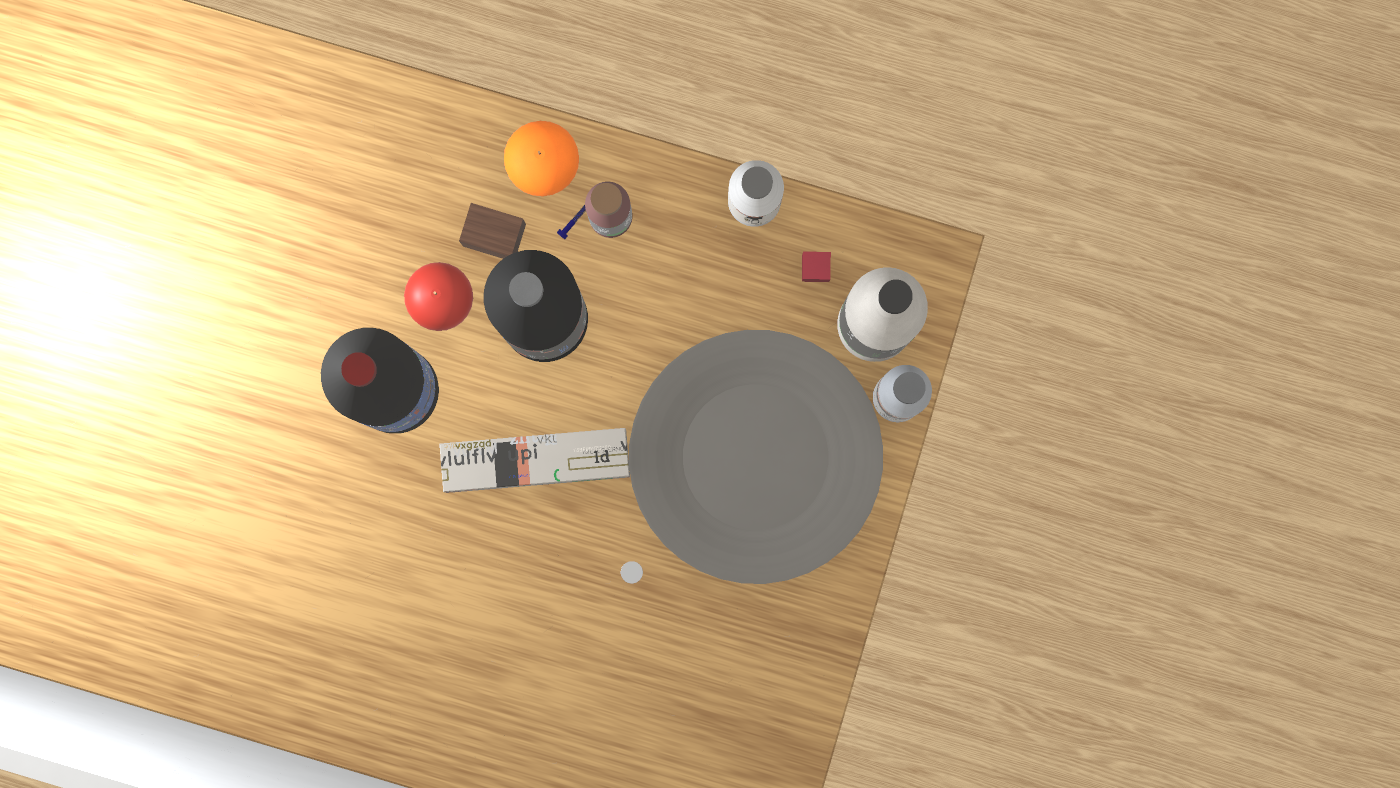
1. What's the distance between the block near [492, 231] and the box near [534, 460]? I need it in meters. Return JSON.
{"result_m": 0.23}
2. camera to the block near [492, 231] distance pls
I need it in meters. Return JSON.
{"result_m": 2.78}
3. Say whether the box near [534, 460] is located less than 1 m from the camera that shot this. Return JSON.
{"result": false}
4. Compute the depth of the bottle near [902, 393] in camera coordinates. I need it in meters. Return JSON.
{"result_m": 2.66}
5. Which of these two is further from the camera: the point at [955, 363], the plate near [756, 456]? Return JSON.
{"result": "point at [955, 363]"}
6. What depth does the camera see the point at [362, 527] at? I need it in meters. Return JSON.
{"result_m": 2.81}
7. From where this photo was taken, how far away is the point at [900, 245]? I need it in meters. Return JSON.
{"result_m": 2.83}
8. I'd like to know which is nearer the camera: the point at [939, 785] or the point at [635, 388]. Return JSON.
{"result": "point at [635, 388]"}
